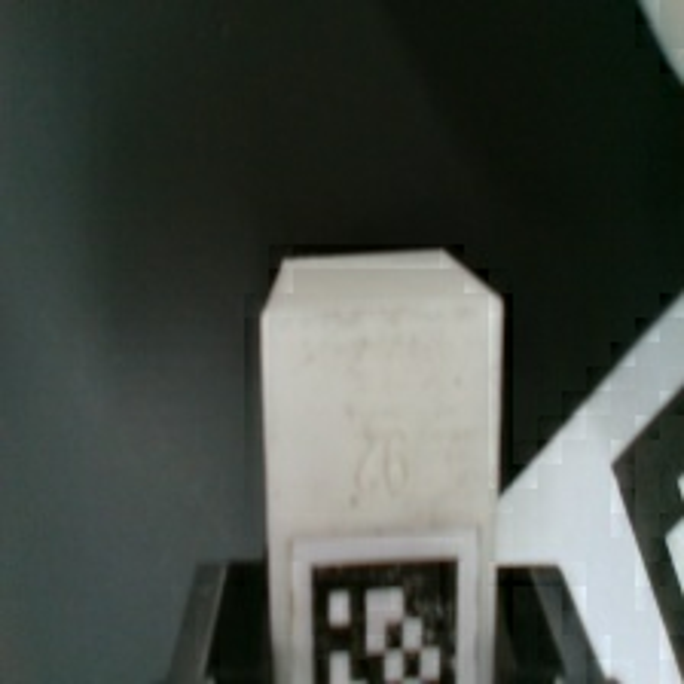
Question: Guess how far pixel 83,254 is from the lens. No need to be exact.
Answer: 4 in

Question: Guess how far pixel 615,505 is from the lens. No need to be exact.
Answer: 5 in

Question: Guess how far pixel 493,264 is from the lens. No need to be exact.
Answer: 4 in

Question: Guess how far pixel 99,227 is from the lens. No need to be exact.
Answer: 4 in

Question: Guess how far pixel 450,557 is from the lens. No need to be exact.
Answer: 3 in

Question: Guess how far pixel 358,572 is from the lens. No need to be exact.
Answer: 3 in

